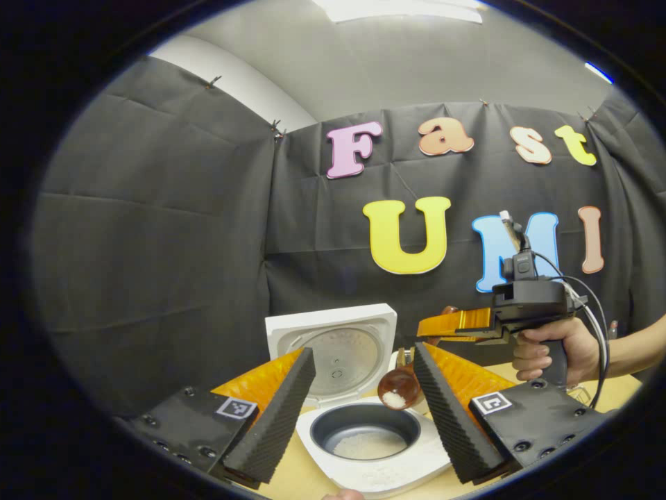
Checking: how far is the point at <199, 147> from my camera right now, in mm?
714 mm

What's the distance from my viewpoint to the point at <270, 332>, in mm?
309 mm

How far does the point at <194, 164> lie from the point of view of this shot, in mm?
709 mm

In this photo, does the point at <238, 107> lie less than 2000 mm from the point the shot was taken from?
yes

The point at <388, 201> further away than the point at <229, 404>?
yes

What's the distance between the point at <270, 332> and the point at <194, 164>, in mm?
816 mm

